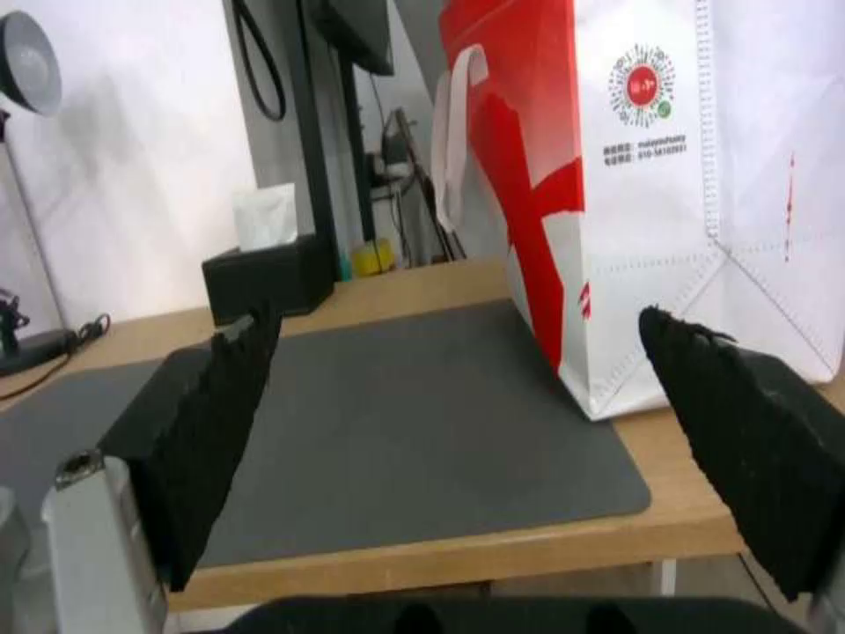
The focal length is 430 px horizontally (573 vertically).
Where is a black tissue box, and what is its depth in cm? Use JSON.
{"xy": [289, 276], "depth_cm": 75.5}
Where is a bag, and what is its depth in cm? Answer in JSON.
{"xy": [658, 164], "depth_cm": 31.6}
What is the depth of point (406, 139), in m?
2.671
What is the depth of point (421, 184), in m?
2.791
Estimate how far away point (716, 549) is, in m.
0.286
